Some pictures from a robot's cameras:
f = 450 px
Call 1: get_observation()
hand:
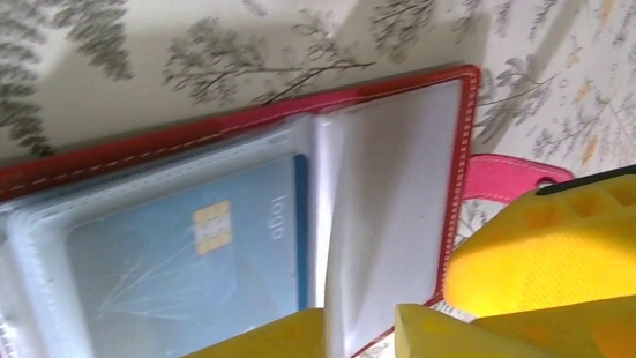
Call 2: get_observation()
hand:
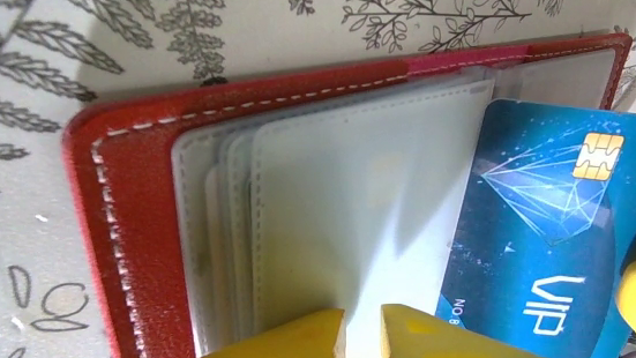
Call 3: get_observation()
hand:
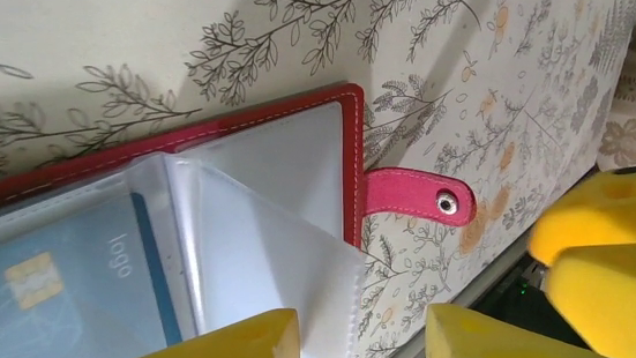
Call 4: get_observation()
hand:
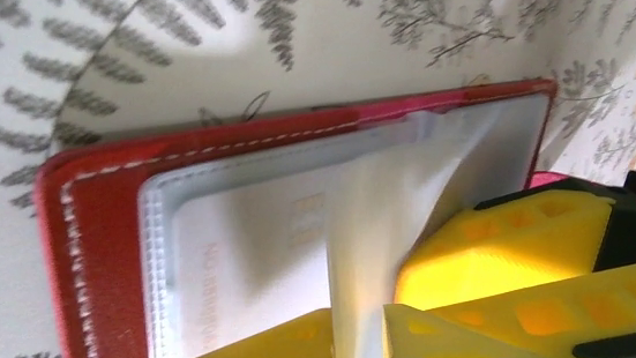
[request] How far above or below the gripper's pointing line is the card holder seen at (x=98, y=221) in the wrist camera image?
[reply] Up: 3.4 cm
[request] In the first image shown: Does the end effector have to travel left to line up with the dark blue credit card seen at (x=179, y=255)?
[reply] Yes
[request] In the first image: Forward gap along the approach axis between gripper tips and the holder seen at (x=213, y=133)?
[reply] 2.0 cm
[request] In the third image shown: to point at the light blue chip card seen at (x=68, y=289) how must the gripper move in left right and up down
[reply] Left: 6.7 cm, up: 0.2 cm
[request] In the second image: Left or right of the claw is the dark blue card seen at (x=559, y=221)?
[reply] Right
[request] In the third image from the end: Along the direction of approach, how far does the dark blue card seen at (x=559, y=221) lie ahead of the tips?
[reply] 2.3 cm
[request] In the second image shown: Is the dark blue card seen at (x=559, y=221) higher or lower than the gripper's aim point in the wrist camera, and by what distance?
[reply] Up: 1.1 cm
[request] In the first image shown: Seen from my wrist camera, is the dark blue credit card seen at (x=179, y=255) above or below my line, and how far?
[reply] Up: 1.5 cm
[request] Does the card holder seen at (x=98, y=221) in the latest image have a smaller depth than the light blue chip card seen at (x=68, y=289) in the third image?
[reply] Yes
